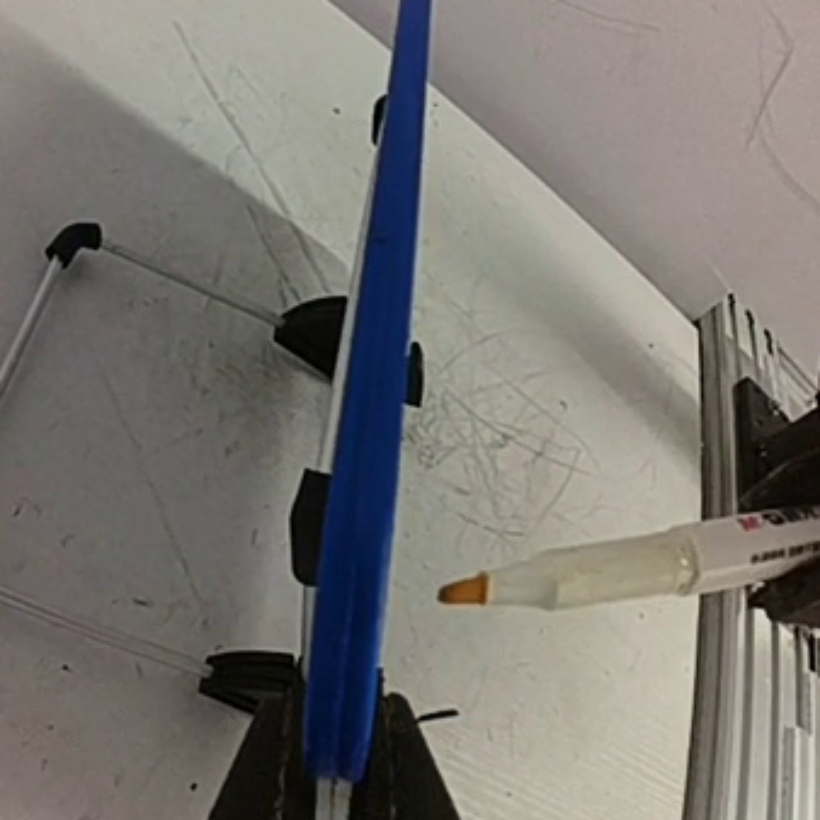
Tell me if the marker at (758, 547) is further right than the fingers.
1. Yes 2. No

1

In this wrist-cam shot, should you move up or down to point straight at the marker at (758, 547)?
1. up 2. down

1

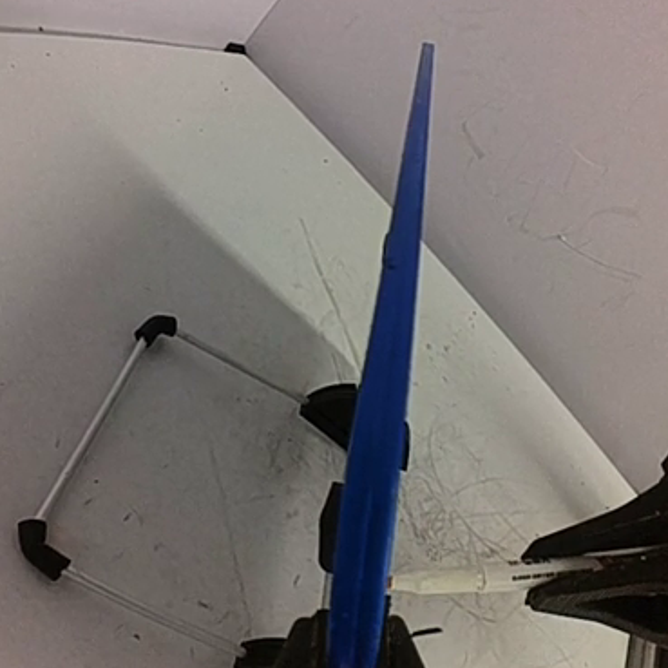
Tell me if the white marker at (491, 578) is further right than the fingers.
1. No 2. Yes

2

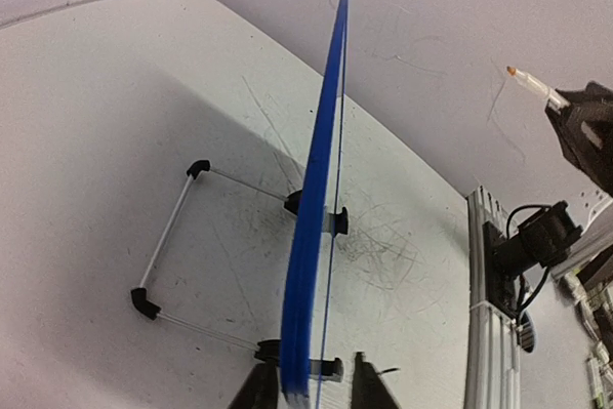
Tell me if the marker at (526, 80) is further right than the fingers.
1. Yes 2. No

1

